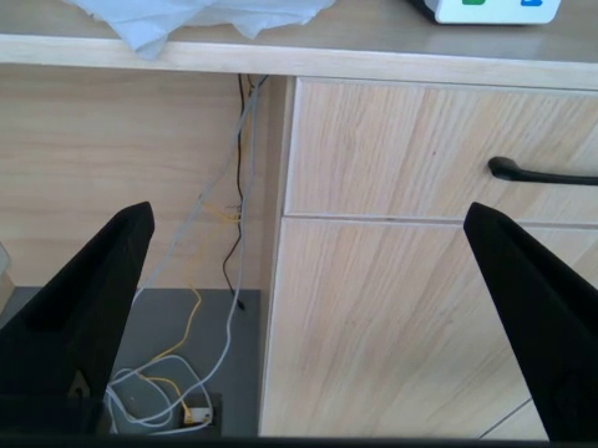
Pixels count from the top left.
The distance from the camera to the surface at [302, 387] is 24.8in.
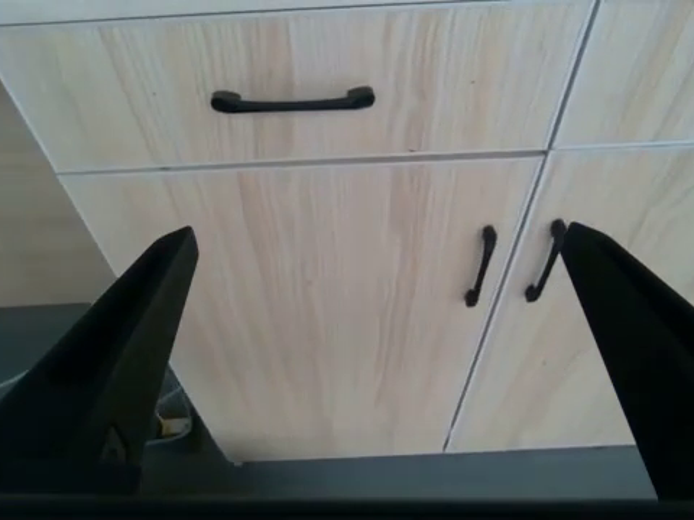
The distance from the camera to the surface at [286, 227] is 20.7in.
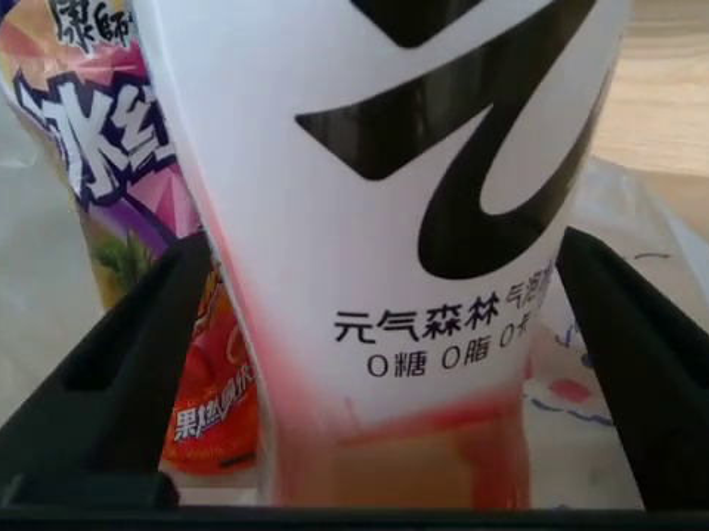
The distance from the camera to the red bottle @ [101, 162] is 4.4in.
